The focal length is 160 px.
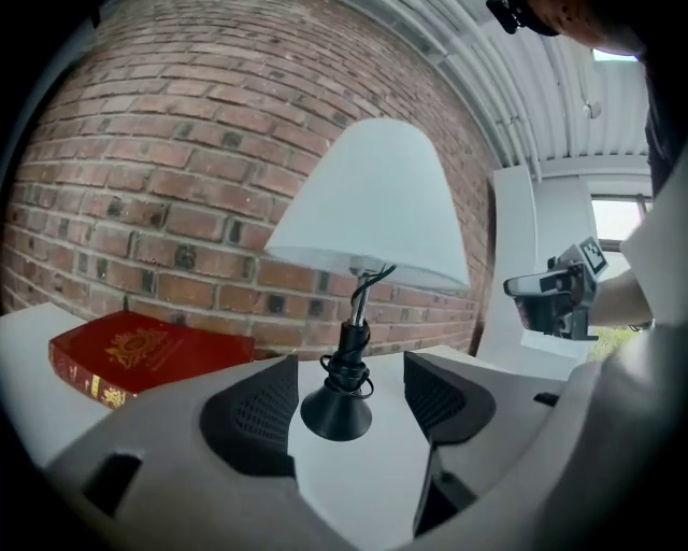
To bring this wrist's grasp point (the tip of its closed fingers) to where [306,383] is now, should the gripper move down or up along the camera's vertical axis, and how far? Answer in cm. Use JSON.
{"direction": "down", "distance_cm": 14.0}

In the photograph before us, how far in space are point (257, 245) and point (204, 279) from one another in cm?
11.2

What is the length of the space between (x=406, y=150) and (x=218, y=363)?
1.066ft

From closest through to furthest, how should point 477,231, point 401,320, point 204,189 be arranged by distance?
point 204,189
point 401,320
point 477,231

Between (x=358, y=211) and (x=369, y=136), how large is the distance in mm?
95

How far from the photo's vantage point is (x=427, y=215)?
0.345 feet

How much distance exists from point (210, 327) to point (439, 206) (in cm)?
37.6

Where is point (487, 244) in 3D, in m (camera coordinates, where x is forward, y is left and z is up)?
(0.871, -0.928, 0.205)

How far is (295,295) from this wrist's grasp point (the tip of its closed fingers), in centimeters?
23.5

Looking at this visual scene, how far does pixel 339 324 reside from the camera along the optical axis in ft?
1.219

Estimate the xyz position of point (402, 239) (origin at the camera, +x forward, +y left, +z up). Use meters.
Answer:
(0.093, -0.033, 0.022)

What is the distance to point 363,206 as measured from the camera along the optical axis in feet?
0.323

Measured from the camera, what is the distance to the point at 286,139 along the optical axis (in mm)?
269

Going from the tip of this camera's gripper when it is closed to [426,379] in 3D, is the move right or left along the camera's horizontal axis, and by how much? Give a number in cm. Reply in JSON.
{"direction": "right", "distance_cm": 2.9}

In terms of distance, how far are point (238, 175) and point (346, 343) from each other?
1.094 ft

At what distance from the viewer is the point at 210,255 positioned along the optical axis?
0.758 feet

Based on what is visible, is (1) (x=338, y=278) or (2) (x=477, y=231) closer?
(1) (x=338, y=278)

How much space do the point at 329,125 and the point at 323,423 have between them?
0.512 meters

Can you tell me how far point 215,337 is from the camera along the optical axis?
0.224m

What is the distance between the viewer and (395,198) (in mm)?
101

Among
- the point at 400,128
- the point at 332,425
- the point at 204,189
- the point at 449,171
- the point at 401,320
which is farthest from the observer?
the point at 449,171

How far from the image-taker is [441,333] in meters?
0.619

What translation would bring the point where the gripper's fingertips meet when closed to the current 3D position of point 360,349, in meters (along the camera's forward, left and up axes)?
(-0.020, 0.000, 0.011)

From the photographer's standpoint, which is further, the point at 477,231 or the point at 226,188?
the point at 477,231

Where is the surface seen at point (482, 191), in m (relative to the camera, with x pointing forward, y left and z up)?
(0.808, -0.880, 0.554)

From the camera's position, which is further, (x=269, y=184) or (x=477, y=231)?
(x=477, y=231)

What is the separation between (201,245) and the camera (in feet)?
0.728
